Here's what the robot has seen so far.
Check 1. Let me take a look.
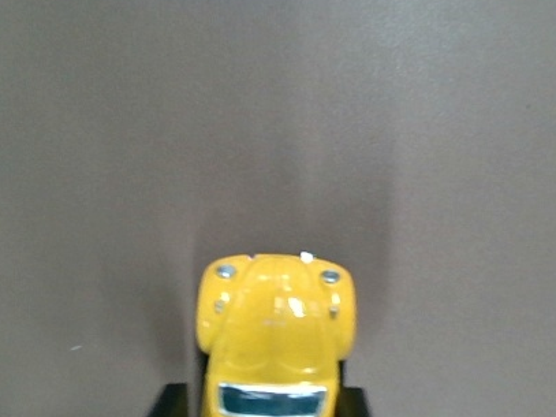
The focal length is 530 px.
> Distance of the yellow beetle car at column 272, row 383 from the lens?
Close to 0.138 metres.
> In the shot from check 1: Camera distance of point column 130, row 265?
Roughly 0.173 metres from the viewpoint.
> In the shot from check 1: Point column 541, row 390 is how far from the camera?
I'd estimate 0.172 metres.
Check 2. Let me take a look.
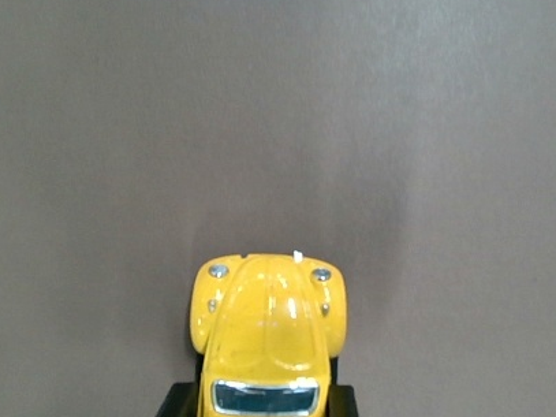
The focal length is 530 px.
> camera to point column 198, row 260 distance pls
It's about 0.176 metres away.
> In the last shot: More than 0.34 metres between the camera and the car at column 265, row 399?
No
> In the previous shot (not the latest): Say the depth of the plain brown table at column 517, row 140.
It's roughly 0.170 metres from the lens.
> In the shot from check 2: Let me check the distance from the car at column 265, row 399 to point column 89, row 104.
Close to 0.110 metres.
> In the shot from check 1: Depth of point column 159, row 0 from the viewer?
Around 0.171 metres.
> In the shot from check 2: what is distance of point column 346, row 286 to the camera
Estimated at 0.175 metres.
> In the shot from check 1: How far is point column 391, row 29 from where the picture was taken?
It's about 0.170 metres away.
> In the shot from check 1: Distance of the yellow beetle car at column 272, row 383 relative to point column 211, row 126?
Around 0.082 metres, point to point.
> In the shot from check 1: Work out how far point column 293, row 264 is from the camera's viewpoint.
0.151 metres.
